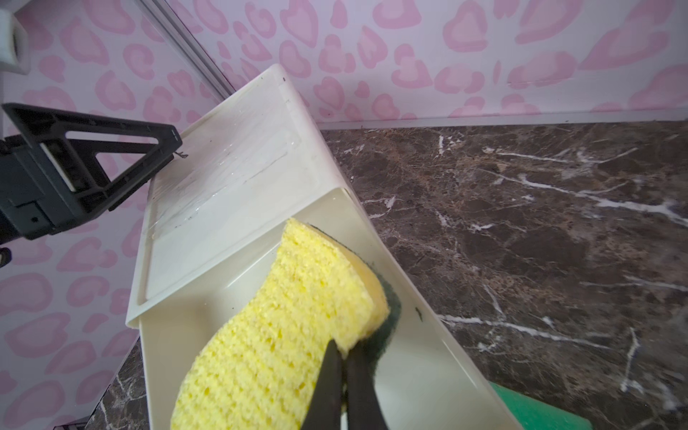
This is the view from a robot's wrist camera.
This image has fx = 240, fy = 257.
Point to the yellow sponge, then give the depth in inches.
(283, 335), 3.9 inches
what depth is the spot at (528, 290) at
I need it in inches.
10.8 inches.
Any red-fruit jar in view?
No.
